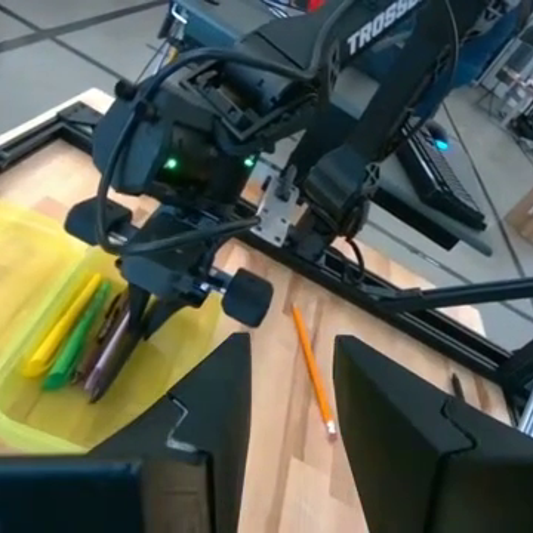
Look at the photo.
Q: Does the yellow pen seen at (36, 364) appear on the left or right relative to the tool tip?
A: left
